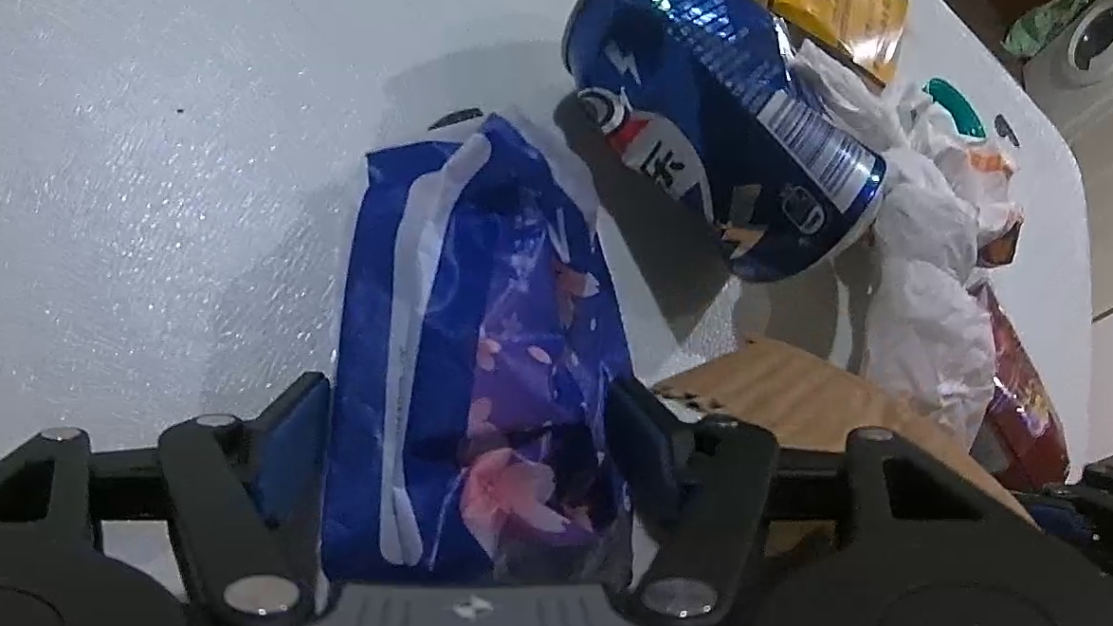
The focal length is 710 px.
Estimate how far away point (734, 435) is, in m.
0.093
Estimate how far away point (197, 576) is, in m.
0.063
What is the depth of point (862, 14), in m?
0.284
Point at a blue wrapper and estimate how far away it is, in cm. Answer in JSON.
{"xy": [484, 347], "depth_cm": 13.7}
